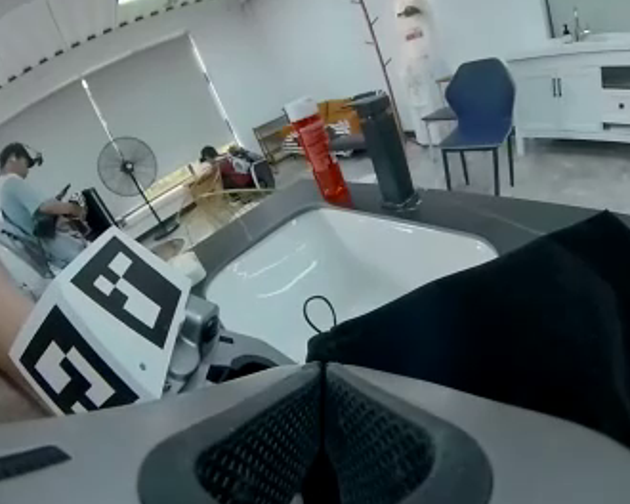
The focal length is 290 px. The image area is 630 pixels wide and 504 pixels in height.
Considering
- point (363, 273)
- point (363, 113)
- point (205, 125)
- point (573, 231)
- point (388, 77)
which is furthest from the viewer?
point (205, 125)

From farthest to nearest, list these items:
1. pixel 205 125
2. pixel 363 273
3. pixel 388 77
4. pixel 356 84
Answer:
pixel 205 125, pixel 356 84, pixel 388 77, pixel 363 273

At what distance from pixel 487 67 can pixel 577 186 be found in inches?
36.83

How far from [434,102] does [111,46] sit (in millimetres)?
4651

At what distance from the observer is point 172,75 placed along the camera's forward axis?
3.787 meters

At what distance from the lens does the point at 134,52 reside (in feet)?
11.246

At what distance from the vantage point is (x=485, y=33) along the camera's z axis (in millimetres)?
1892

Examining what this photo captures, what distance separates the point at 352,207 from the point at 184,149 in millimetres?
4445

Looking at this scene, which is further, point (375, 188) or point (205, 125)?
point (205, 125)

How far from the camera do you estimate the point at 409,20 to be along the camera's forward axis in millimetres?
2194

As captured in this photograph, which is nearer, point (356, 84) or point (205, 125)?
point (356, 84)

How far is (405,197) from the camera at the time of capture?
461 millimetres

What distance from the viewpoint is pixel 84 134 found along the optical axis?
3.430m

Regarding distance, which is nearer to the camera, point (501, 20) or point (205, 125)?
point (501, 20)

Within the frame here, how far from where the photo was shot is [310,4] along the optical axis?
120.56 inches

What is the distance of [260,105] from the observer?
14.841 feet

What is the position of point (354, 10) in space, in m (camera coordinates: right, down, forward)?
(0.438, -2.804, 2.687)

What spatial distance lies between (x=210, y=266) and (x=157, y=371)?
1.611ft

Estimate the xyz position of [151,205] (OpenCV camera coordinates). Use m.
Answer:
(-2.451, -0.669, 3.980)

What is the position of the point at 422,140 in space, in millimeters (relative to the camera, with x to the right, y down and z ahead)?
(1141, -1175, 2790)

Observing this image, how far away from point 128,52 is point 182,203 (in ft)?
8.328

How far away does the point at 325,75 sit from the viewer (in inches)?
144.13

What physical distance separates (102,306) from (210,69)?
5.171 meters
